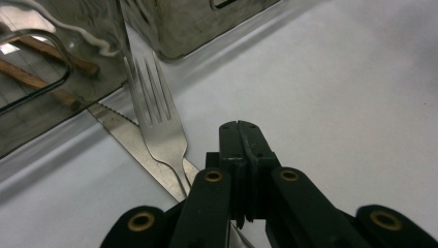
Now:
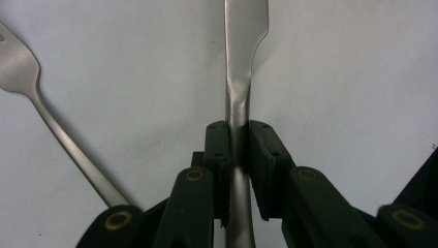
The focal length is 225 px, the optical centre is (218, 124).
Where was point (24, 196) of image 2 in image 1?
out of view
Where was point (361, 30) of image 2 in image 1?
[409, 174]
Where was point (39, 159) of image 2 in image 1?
out of view
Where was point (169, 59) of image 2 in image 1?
hidden
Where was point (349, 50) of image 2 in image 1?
[404, 191]
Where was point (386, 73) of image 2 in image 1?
out of view
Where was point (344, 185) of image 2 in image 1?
out of view
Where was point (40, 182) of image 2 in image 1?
out of view
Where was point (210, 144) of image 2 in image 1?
on the gripper
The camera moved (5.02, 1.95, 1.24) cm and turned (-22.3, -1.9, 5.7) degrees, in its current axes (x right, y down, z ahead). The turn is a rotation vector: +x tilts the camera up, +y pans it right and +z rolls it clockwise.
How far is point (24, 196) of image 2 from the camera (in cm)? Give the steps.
Match in image 1: out of view, so can't triangulate
Depth by eye ≈ 11.3 cm
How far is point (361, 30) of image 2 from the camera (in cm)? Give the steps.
Match in image 1: (409, 174)
Lens distortion: small
With the camera's turn undone = (409, 174) rotated by (22.3, 1.9, -5.7) degrees = (423, 65)
Disparity in x = 423 − 361 = 62 px
Pixels from centre = 423 − 218 = 205 px
Depth = (focal length × move right − pixels from centre × move ahead) ÷ disparity = (225 × 5.02 − 205 × 1.24) ÷ 62 = (1129.5 − 254.2) ÷ 62 = 875.3 ÷ 62 = 14.1 cm
